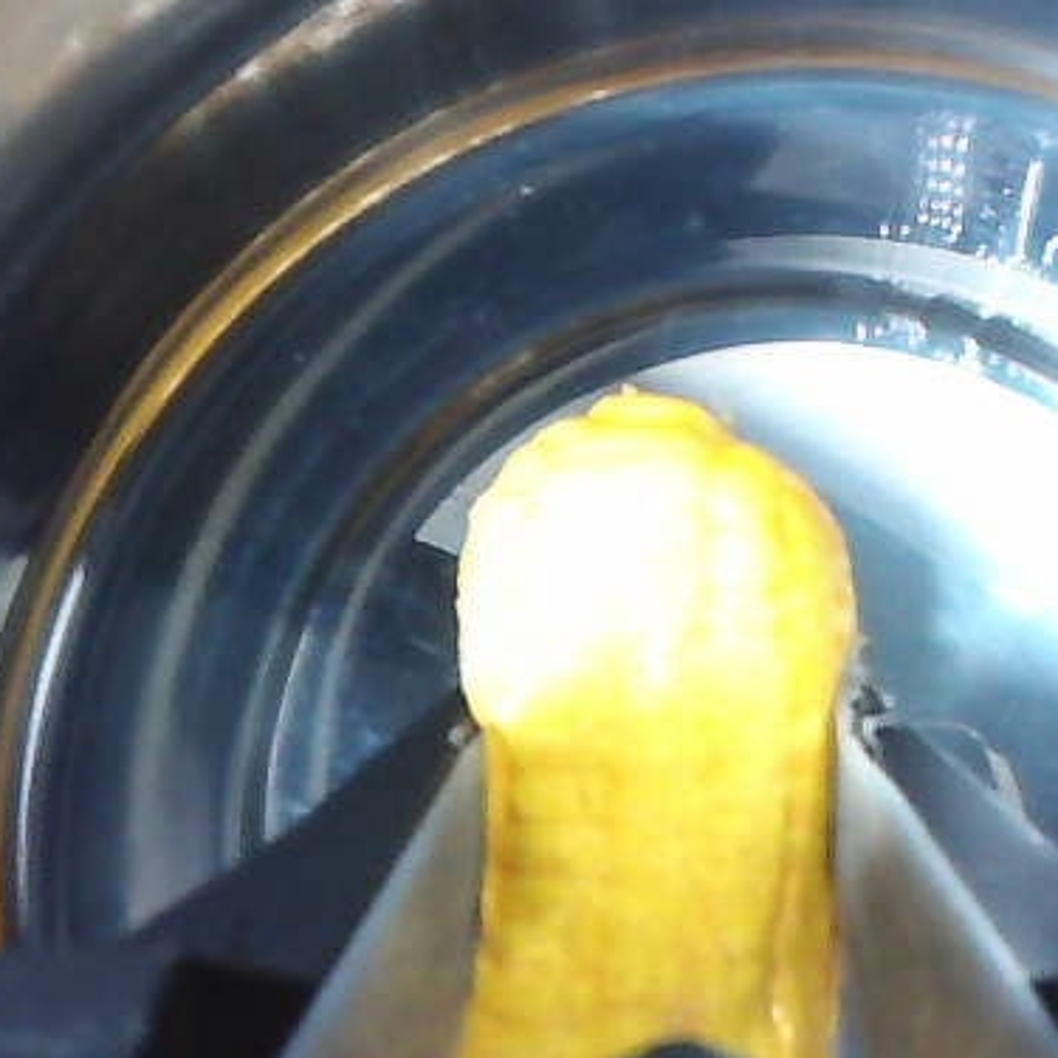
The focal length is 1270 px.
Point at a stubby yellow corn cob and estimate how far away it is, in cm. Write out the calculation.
Location: (658, 622)
Edges: (650, 1048), (660, 399)
Span in pixels = √((660 − 650)² + (1048 − 399)²) = 649 px
Actual span ≈ 5.7 cm
Depth = focal length × actual span / span in pixels = 1270 × 5.7 / 649 = 11.2 cm
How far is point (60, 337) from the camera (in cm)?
12.9
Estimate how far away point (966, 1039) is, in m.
0.085
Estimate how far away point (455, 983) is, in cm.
10.5
